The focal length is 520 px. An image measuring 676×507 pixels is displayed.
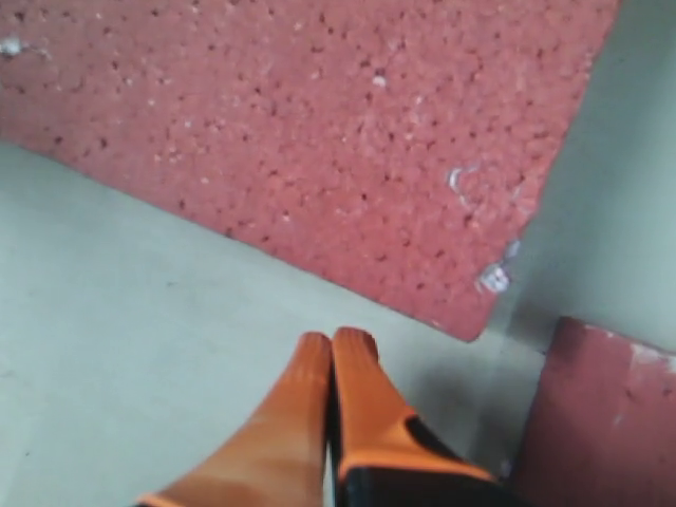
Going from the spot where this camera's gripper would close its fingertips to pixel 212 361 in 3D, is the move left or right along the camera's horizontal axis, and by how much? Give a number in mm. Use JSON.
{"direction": "left", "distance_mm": 36}

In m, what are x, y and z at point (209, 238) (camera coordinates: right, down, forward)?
(-0.039, 0.003, 0.159)

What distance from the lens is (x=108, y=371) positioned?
16.0cm

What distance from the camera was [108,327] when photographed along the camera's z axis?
16.1 centimetres

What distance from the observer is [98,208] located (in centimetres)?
16.4

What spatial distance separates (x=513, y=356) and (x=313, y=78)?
0.304ft

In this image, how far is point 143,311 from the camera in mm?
160

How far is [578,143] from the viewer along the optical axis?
0.146 metres

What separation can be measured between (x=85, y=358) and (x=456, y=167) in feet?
0.414

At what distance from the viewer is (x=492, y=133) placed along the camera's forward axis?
10.7cm

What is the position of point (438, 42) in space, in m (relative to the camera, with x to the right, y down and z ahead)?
(0.022, -0.039, 0.110)

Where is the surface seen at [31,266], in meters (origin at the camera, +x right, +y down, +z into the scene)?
(-0.096, 0.012, 0.165)

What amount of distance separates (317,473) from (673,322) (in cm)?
11.9

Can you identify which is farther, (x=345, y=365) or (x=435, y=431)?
(x=435, y=431)

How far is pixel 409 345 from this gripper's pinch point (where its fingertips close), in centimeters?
3.6

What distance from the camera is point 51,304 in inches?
6.44

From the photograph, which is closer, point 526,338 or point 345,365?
point 345,365

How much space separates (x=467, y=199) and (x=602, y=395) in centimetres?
4.8

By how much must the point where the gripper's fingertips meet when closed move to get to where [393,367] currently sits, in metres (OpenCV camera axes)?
(0.017, 0.007, 0.029)

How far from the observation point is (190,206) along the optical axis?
0.114 m

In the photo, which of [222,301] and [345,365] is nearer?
[345,365]

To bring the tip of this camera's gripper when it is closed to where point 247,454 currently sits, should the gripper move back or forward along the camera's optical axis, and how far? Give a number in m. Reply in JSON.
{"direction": "back", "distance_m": 0.051}

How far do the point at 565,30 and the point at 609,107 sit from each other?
0.049 m

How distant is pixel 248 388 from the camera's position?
0.154 meters

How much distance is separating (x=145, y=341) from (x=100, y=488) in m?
0.045
